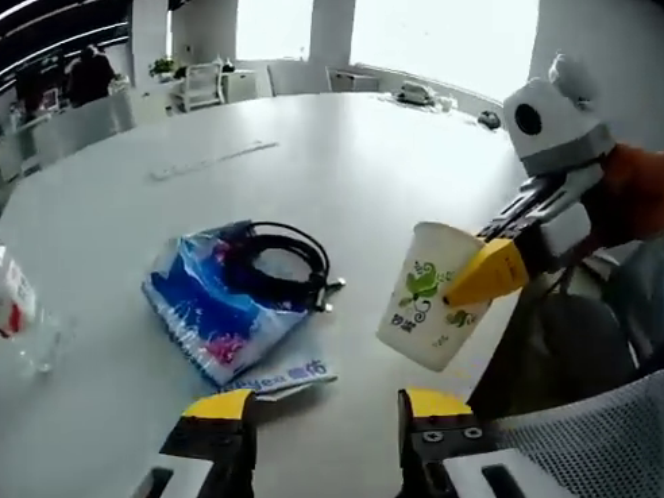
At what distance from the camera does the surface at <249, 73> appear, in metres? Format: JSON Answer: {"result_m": 2.954}
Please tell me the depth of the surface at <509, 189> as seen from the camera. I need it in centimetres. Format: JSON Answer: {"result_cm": 58.6}
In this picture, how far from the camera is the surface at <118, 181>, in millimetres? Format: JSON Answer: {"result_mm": 449}
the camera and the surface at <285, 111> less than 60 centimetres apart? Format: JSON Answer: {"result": false}
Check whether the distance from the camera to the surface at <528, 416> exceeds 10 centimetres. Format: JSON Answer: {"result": true}
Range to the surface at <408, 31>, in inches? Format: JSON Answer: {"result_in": 80.9}
